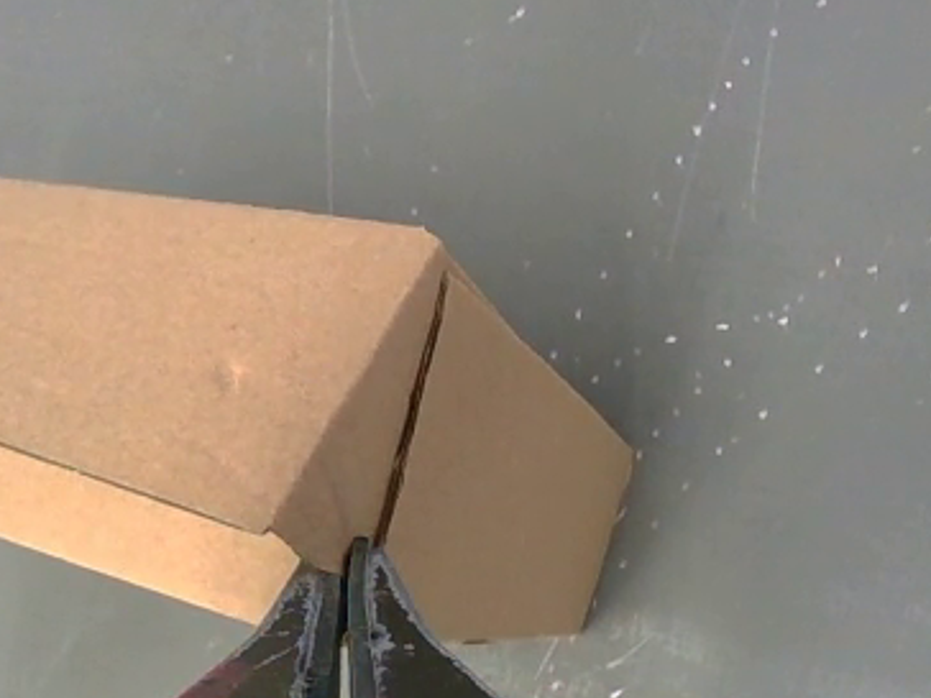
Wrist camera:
(1) If the cardboard seen at (177, 397) were pushed to the left in the image, would it end up nearer the photo's centre?
Solution: no
(2) If this photo were mirrored side-to-side, on which side of centre would the cardboard seen at (177, 397) be: left or right?
Solution: right
